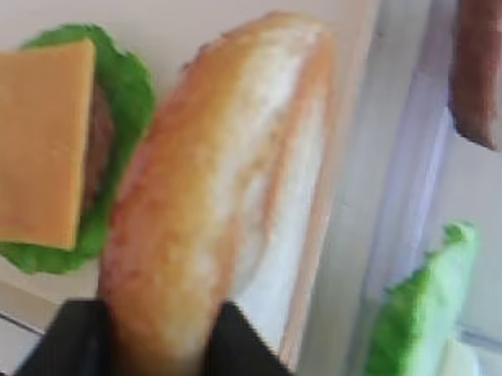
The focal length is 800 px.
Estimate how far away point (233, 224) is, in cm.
10.9
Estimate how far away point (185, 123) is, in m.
0.114
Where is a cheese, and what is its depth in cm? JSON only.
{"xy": [22, 102], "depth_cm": 36.5}
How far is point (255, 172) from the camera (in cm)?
11.1
